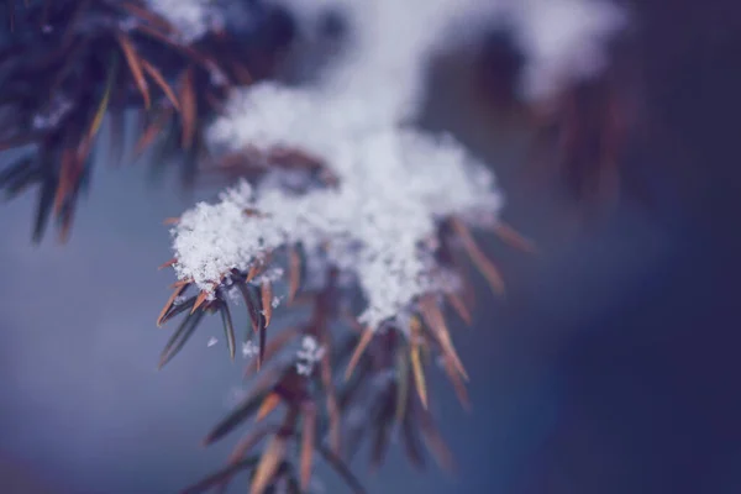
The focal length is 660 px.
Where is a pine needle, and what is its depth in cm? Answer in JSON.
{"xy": [135, 67], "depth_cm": 8.9}
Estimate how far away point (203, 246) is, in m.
0.077
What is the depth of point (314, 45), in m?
0.121
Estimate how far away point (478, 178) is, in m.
0.113
